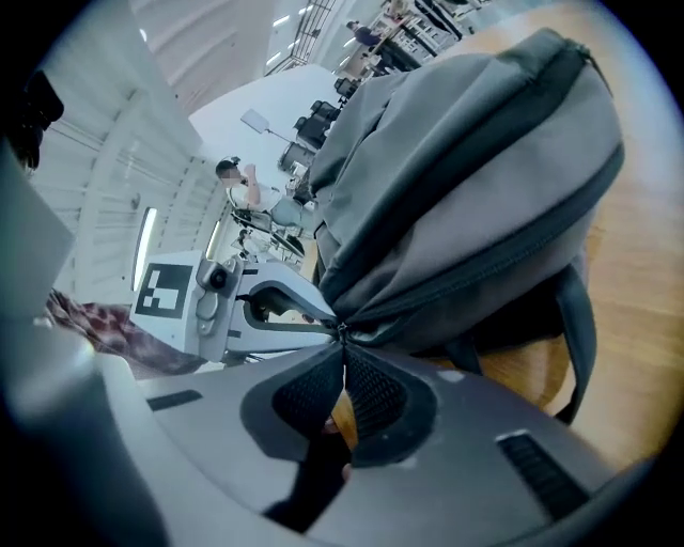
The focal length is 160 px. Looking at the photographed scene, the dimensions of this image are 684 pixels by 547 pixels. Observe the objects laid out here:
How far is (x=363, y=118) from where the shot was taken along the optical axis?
0.201m

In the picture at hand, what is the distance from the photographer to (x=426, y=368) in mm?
66

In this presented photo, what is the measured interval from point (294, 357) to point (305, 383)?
0.055 feet

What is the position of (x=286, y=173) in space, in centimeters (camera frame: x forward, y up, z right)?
(259.7, 171.7, -107.7)

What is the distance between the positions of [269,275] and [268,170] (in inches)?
124.68

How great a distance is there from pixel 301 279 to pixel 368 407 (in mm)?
117

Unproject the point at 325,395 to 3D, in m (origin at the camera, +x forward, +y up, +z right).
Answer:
(0.083, -0.078, -0.013)

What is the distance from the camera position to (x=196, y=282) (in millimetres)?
109

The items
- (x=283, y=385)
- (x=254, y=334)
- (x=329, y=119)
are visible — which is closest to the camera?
(x=283, y=385)

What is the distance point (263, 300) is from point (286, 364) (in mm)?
107

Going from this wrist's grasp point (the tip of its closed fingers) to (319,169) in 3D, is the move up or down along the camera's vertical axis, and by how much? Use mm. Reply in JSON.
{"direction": "up", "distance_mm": 268}

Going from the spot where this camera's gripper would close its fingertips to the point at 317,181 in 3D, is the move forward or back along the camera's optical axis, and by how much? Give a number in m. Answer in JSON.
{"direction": "forward", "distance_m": 0.224}

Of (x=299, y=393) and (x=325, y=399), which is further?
(x=325, y=399)

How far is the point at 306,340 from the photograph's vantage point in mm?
124

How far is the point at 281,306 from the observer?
17.0 centimetres

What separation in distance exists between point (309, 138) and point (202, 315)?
3.310m

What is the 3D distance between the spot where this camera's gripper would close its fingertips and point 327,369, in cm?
2.2

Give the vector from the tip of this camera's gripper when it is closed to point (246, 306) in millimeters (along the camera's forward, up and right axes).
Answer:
(28, 18, -86)

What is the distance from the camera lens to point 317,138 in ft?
7.846

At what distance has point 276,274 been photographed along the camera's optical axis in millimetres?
150

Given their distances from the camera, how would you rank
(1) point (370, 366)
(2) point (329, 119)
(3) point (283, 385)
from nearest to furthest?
(3) point (283, 385) < (1) point (370, 366) < (2) point (329, 119)

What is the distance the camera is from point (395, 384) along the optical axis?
0.200 feet

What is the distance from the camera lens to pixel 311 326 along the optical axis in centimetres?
13.1

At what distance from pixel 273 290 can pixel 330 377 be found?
0.327 feet

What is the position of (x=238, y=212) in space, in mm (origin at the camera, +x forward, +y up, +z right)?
(1317, 528, -1012)

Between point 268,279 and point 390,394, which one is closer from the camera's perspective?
point 390,394

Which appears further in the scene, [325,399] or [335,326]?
[335,326]
